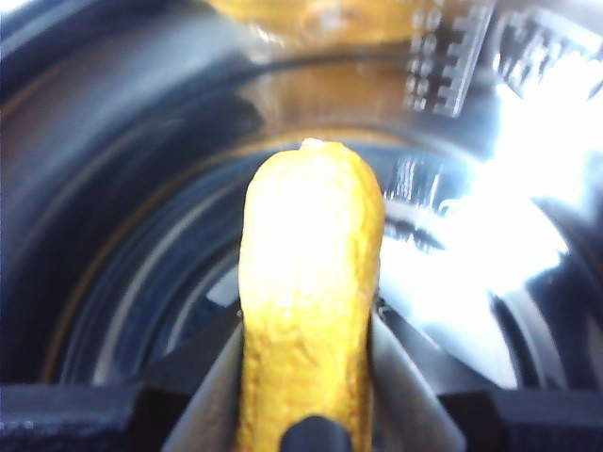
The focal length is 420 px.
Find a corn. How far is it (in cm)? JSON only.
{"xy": [311, 301], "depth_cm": 10.0}
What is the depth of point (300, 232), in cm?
10.3
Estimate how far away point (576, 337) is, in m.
0.123
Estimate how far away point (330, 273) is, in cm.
10.1
